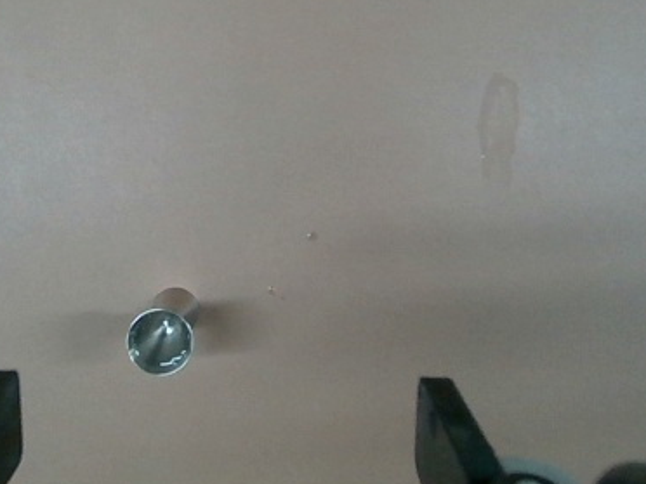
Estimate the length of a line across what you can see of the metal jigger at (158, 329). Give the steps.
True span ~ 4.8 cm
Opposite edges: (130, 325), (194, 335)
Span in pixels = sqrt((194 - 130)**2 + (335 - 325)**2) = 65 px
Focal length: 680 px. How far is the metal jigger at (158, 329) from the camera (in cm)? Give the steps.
Depth = focal length * true span / span in pixels = 680 * 4.8 / 65 = 50.2 cm
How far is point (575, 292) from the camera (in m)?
0.62
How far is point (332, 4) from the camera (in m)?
0.62
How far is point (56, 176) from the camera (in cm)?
60.4
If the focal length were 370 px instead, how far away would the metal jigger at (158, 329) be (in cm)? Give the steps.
Depth = focal length * true span / span in pixels = 370 * 4.8 / 65 = 27.3 cm
